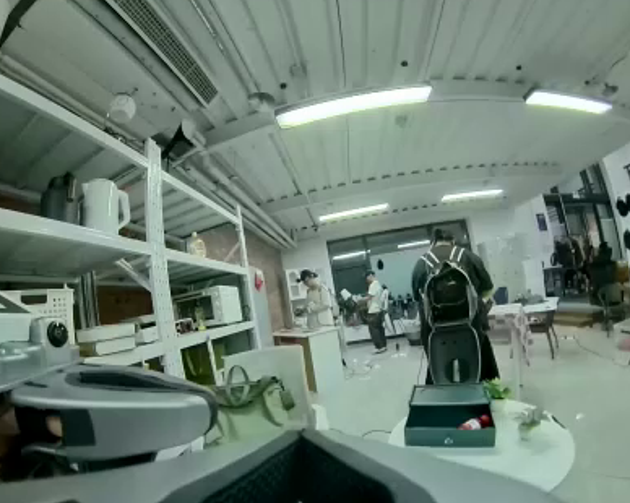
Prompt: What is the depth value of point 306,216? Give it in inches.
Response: approximately 189.8 inches

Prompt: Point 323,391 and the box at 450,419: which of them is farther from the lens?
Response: point 323,391

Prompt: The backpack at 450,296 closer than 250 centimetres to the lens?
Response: yes

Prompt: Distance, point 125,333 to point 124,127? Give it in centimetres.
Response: approximately 167.3 centimetres

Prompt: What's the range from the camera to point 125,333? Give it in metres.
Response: approximately 0.650 metres

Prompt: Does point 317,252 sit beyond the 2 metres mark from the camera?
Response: yes

